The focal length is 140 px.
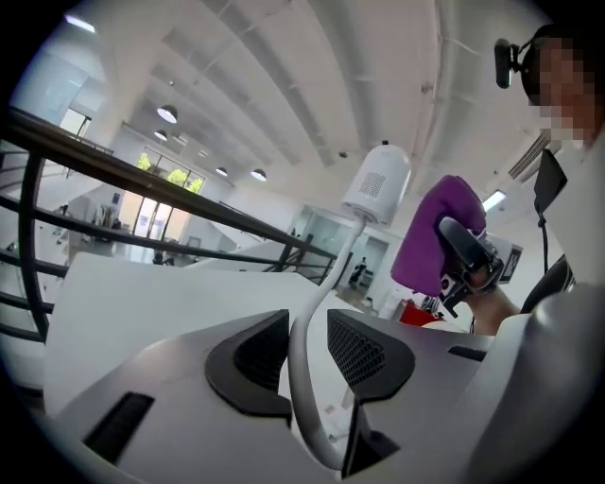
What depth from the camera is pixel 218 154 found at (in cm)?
524.1

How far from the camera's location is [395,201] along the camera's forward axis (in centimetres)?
15.6

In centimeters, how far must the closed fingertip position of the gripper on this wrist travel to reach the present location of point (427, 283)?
14.4

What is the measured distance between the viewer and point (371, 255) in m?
5.511

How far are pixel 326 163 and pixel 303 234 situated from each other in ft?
10.037

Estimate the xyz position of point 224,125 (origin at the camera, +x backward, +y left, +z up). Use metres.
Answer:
(-3.737, 2.848, 4.006)

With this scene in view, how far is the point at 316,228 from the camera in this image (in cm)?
636.4

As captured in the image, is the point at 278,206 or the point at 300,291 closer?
the point at 300,291

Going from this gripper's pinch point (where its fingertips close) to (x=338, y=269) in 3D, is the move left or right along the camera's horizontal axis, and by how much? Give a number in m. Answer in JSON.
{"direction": "right", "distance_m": 0.030}

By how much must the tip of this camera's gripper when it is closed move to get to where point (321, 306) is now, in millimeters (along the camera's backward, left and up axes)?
(-626, -74, -307)

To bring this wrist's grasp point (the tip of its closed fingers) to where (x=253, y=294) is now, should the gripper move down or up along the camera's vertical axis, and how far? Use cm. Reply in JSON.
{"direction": "down", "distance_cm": 16.6}

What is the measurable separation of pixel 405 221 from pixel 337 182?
2.497 m

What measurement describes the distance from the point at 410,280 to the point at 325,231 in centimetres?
607.4

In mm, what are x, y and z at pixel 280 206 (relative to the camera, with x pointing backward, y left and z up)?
(-5509, 1050, 1356)

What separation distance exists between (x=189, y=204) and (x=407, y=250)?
65.9cm

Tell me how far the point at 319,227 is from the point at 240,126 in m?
4.949

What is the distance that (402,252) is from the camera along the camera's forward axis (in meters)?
0.165

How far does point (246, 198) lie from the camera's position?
6361mm

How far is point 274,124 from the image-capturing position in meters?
3.517

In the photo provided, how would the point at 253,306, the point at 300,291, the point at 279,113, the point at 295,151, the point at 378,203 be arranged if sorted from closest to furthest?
the point at 378,203 < the point at 253,306 < the point at 300,291 < the point at 279,113 < the point at 295,151

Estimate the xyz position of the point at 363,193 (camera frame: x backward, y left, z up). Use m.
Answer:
(-0.155, -0.066, 0.055)

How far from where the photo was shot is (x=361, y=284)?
5.534 meters

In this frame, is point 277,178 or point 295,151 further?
point 277,178

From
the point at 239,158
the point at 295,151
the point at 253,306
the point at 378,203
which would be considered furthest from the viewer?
the point at 239,158

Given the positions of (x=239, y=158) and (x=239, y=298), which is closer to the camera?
(x=239, y=298)

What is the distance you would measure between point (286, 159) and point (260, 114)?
1.919 m

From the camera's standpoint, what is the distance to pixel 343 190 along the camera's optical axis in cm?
449.5
